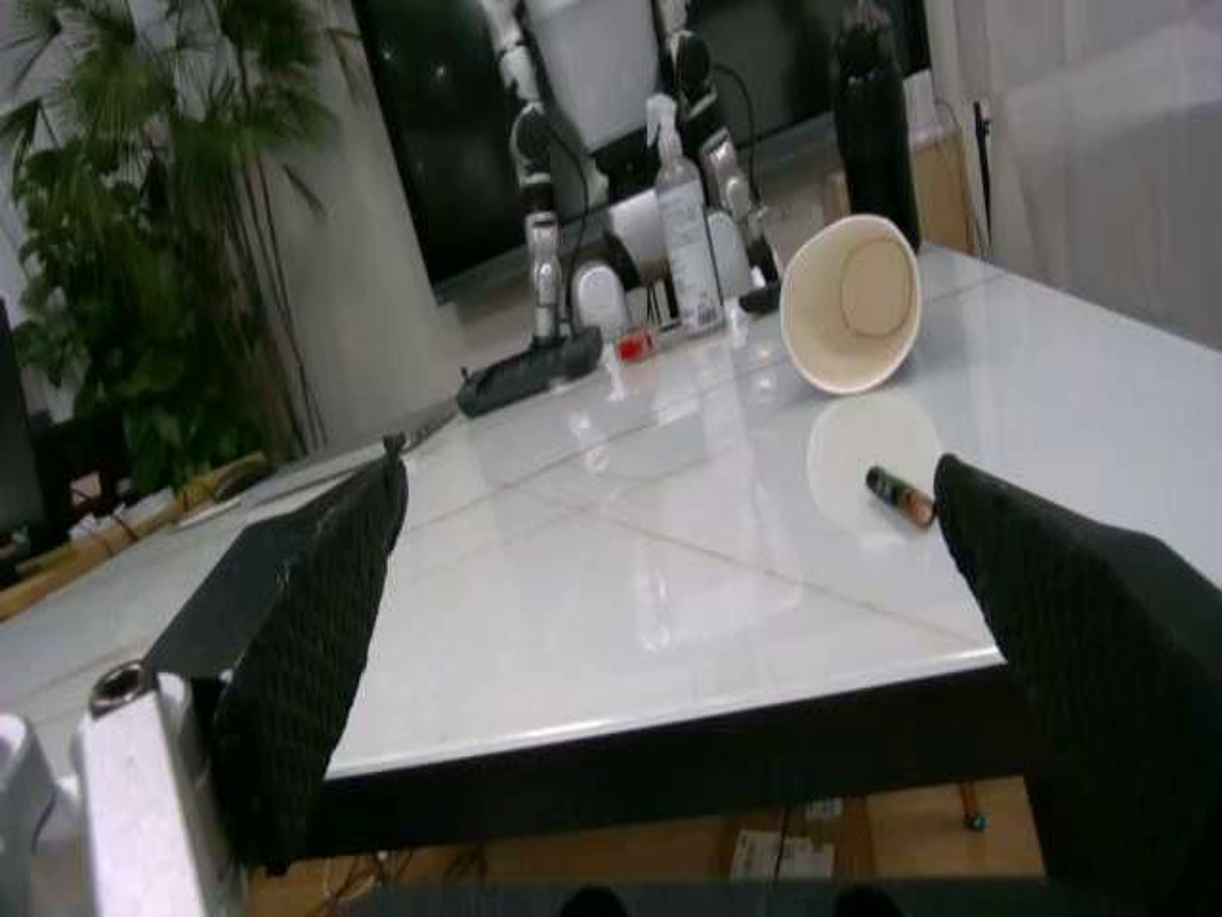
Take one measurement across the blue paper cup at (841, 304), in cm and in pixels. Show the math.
Actual span ≈ 8.6 cm
Edge pixels: (781, 304), (921, 304)
Apparent span = 921 - 781 = 140 px
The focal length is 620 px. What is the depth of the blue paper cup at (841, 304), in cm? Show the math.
Distance = focal length × actual span / apparent span = 620 × 8.6 / 140 = 38.1 cm
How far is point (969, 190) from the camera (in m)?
1.99
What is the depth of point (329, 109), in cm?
268.8
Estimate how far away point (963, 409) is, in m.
0.33
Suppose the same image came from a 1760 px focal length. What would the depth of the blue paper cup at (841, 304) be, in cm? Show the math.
Distance = focal length × actual span / apparent span = 1760 × 8.6 / 140 = 108.1 cm
